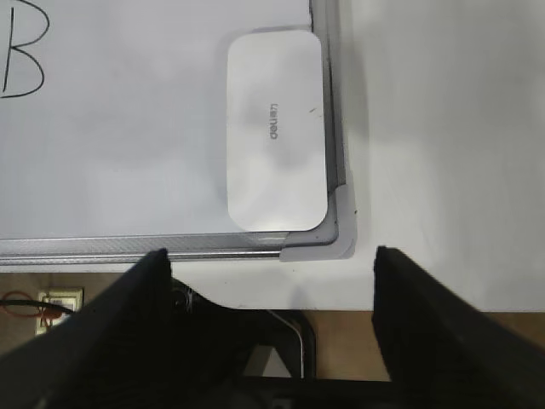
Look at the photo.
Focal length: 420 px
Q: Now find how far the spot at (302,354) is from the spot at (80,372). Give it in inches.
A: 37.5
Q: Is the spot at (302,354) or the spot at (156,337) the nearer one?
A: spot at (156,337)
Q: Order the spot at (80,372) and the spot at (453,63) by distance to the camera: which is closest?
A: spot at (80,372)
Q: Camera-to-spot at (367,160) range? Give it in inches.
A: 11.4
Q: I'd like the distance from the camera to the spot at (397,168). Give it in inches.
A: 11.3
